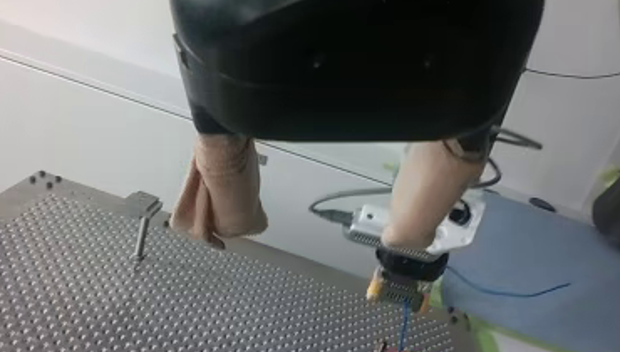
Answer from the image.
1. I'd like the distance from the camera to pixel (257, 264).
86 centimetres
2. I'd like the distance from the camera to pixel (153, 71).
146 centimetres
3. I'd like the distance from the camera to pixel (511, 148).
146 centimetres
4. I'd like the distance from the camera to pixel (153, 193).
138 centimetres
